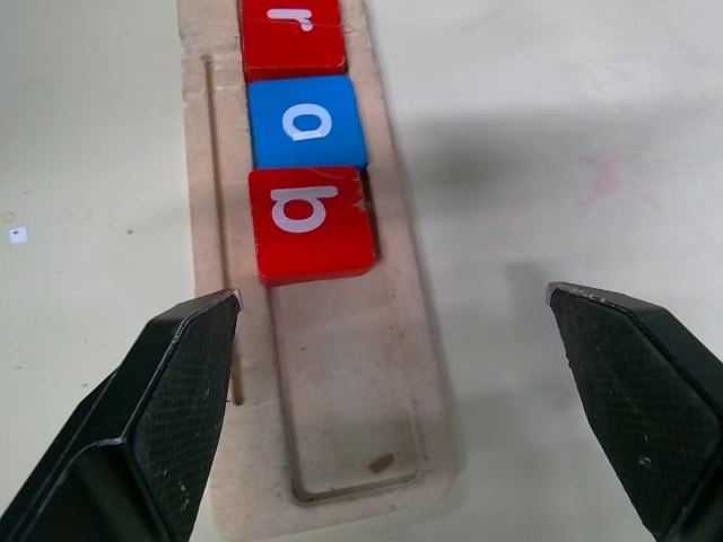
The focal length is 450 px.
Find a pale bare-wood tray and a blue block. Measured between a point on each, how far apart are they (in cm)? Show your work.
Pale bare-wood tray: at (337, 434), depth: about 12.5 cm
Blue block: at (305, 119), depth: about 13.6 cm
Difference across the image: about 9.3 cm
Depth difference = 13.6 - 12.5 = 1.1 cm
Distance = sqrt(difference across the image^2 + depth difference^2) = sqrt(9.3^2 + 1.1^2) = 9.4 cm
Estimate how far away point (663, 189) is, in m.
0.159
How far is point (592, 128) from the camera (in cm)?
16.3
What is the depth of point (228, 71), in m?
0.150
